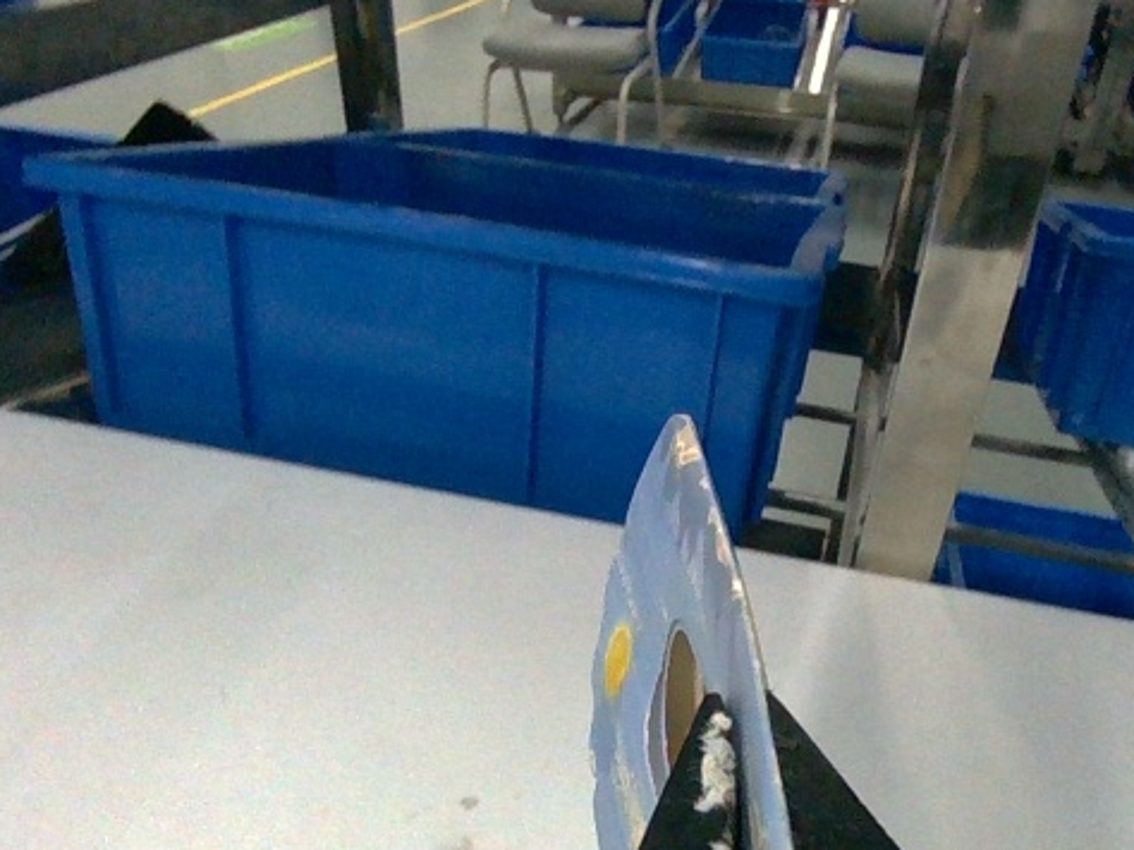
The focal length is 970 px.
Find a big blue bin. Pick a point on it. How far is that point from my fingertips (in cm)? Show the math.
Where the fingertips would meet: at (734, 726), depth ≈ 10.0 cm
Big blue bin: at (486, 324), depth ≈ 52.8 cm
Ahead = object depth − fingertip depth = 52.8 − 10.0 = 42.8 cm
Right of the fingertips ≈ -9.8 cm
Down from the fingertips ≈ -12.3 cm
Distance = √(ahead² + right² + down²) = √(42.8² + (-9.8)² + (-12.3)²) = 45.6 cm
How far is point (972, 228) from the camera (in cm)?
37.7
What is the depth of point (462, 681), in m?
0.407
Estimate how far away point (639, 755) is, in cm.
15.0
